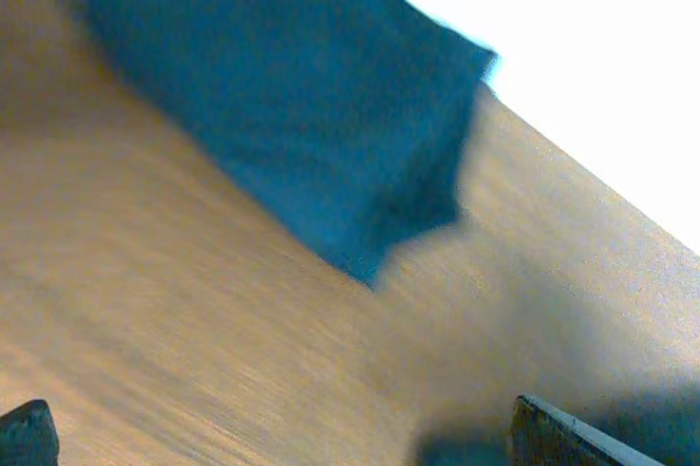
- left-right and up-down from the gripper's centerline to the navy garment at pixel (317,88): right 2.2 centimetres, then up 3.6 centimetres
